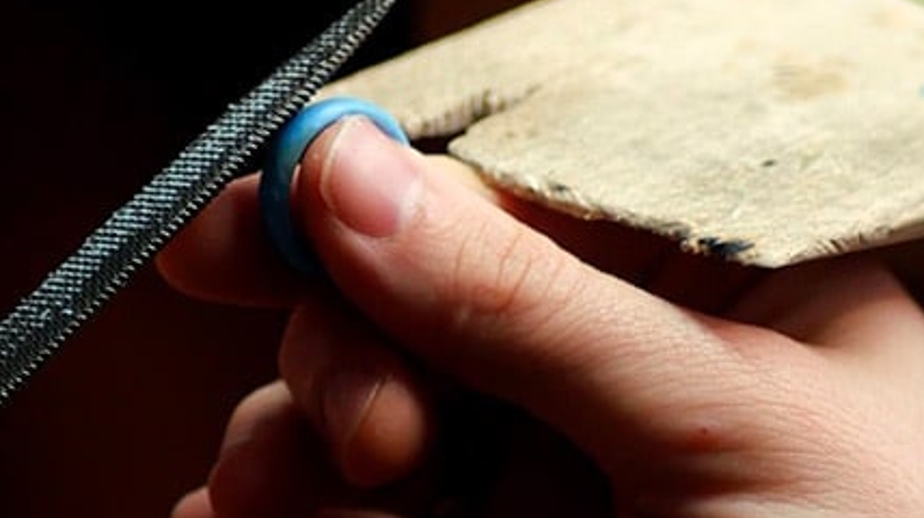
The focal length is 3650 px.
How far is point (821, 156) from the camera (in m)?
0.472
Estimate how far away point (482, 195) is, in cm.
46.5
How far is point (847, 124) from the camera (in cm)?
48.3
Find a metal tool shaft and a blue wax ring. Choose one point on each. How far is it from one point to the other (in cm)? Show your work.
Metal tool shaft: pixel (111, 268), depth ≈ 43.0 cm
Blue wax ring: pixel (290, 169), depth ≈ 45.9 cm
Difference in the image plane ≈ 2.4 cm
Depth difference = 45.9 − 43.0 = 2.9 cm
Straight-line distance = √(difference in the image plane² + depth difference²) = √(2.4² + 2.9²) = 3.8 cm
